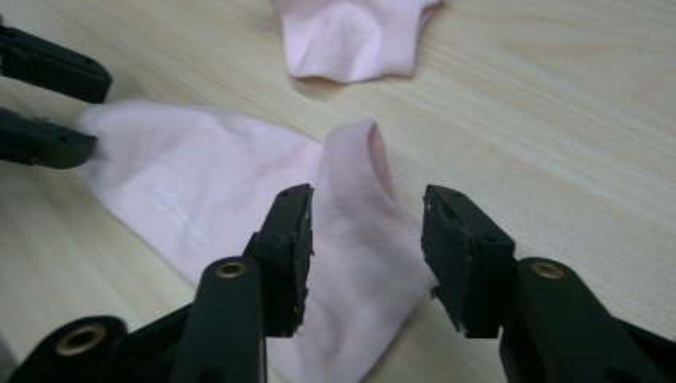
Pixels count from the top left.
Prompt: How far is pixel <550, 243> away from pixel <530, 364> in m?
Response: about 0.086 metres

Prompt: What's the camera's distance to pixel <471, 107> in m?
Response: about 0.161 metres

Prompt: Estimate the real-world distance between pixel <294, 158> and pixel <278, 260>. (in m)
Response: about 0.093 metres

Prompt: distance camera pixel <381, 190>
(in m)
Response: about 0.142 metres

